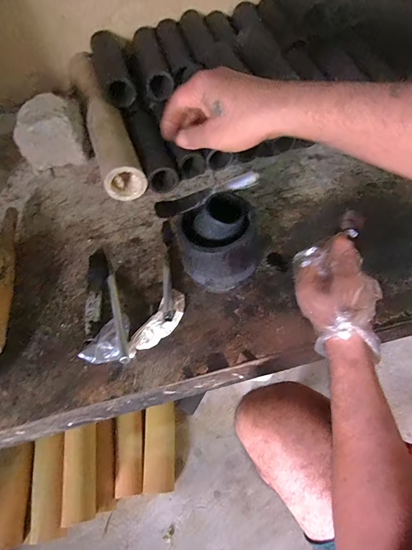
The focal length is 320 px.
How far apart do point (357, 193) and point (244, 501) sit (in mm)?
751

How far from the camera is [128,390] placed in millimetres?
419

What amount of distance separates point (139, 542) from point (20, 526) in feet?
0.899

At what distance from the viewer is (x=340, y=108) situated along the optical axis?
10.91 inches

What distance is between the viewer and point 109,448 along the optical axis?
80.3 cm

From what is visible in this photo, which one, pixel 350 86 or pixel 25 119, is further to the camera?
pixel 25 119

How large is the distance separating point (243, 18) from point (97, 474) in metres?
1.072

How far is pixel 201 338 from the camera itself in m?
0.447

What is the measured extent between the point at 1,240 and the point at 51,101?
0.274m

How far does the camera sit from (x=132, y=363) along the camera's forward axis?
1.430 feet

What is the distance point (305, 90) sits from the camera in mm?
283

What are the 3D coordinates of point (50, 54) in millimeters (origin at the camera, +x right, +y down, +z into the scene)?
(-340, -479, 786)

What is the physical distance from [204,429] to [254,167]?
0.673 metres

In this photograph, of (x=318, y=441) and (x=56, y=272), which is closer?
(x=318, y=441)

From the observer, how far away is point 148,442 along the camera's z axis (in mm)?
803

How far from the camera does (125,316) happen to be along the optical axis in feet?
1.553

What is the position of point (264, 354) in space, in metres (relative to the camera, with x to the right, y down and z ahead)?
(0.079, 0.109, 0.425)

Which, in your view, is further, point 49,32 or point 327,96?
point 49,32

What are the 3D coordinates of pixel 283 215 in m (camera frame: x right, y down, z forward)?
(0.133, -0.098, 0.558)

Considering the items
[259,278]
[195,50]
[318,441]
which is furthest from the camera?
[195,50]

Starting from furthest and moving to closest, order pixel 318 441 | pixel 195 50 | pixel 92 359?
pixel 195 50
pixel 92 359
pixel 318 441

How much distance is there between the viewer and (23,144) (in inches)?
25.66

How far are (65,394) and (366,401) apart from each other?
0.366 m
